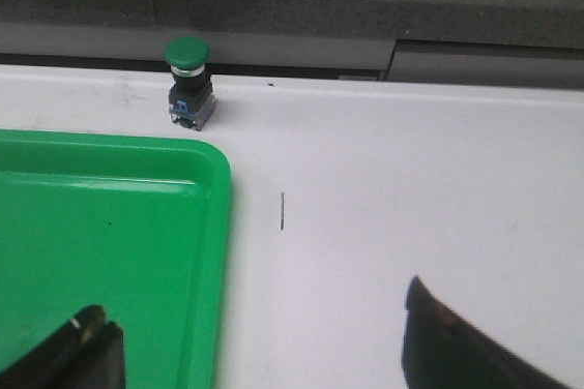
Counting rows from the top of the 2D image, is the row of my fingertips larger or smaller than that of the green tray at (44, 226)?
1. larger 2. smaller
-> 1
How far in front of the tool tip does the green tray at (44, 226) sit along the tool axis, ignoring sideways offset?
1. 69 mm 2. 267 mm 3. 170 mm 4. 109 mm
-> 2
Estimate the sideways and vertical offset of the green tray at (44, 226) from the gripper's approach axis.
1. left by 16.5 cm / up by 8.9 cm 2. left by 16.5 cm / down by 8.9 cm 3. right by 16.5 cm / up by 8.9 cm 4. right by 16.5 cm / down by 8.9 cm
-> 2
